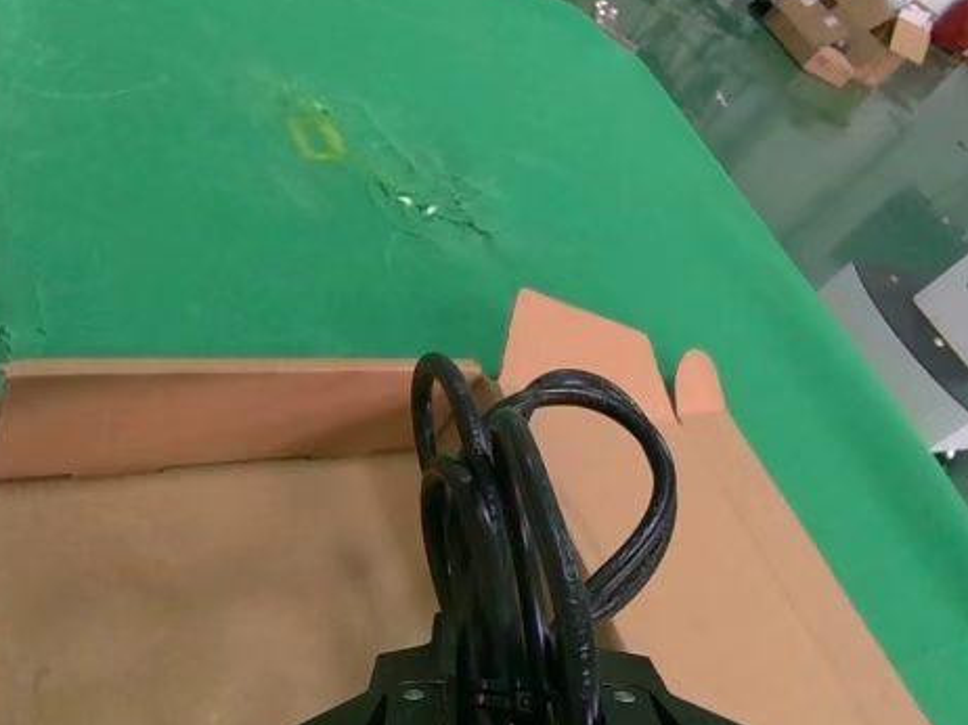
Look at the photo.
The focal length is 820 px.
Q: What's the end-to-end length of the box located at column 809, row 32?
A: 0.55 meters.
Q: Guess how far the box located at column 809, row 32 is from the lens.
A: 4.31 meters.
